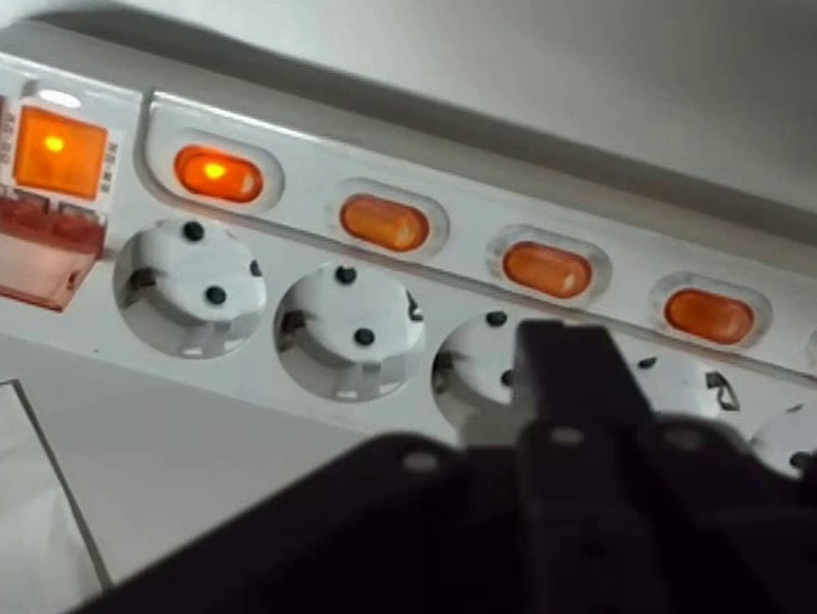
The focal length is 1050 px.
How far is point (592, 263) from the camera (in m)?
0.260
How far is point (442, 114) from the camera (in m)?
0.285
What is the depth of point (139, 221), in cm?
26.1
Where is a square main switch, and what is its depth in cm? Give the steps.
Location: (59, 152)
Opposite edges: (16, 144), (103, 164)
Span in the image = sqrt((103 - 16)^2 + (164 - 144)^2) = 89 px
Physical span ≈ 2.2 cm
Distance from the camera = focal length * physical span / span in the image = 1050 * 2.2 / 89 = 26.0 cm
